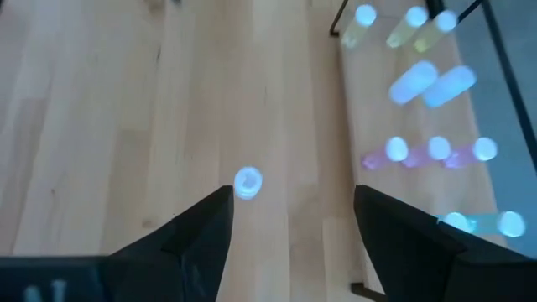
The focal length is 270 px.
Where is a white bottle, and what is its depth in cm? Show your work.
Location: (457, 80)
Endpoints: (442, 76), (455, 96)
Size in the image = √((455 - 442)² + (96 - 76)²) = 24 px
True size ≈ 3.3 cm
Distance from the camera = focal length × true size / size in the image = 270 × 3.3 / 24 = 37.1 cm
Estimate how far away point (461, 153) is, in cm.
34.3
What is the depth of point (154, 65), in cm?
41.1
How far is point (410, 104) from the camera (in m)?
0.395
